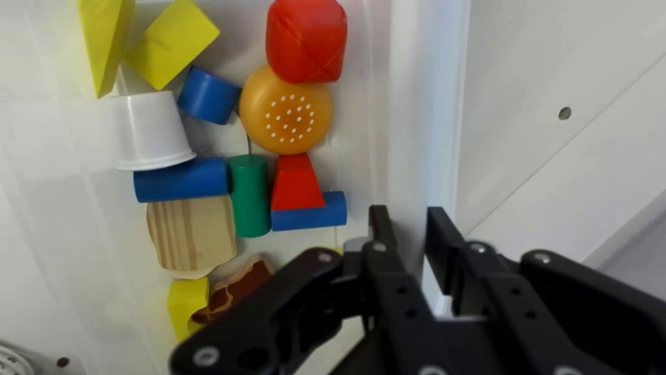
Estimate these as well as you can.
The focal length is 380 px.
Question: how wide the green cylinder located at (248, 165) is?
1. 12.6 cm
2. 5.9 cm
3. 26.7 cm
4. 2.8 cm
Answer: 4

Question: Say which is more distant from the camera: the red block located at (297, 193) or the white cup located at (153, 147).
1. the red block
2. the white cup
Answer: 1

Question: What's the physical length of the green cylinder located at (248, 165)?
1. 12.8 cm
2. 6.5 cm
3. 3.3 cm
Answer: 2

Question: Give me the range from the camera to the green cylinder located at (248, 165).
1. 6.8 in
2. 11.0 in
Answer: 2

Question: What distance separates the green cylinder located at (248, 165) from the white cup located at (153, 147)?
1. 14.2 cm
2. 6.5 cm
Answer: 2

